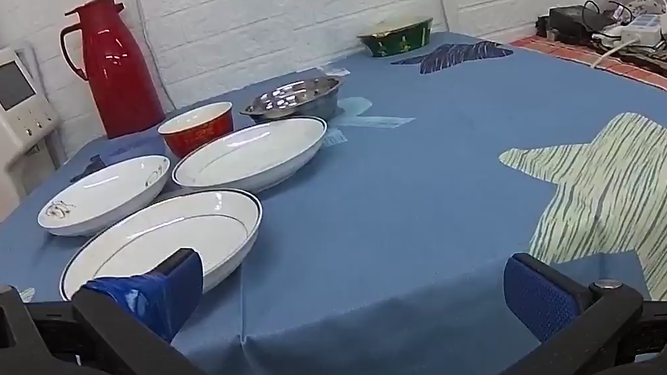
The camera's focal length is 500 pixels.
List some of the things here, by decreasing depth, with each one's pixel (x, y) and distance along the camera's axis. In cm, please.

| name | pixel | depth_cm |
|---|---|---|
| green bowl | [391, 41] | 98.2 |
| stainless steel bowl | [317, 97] | 60.8 |
| red and white bowl | [185, 132] | 60.1 |
| white plate | [257, 158] | 56.6 |
| white plate | [97, 200] | 56.6 |
| white plate | [222, 226] | 40.6 |

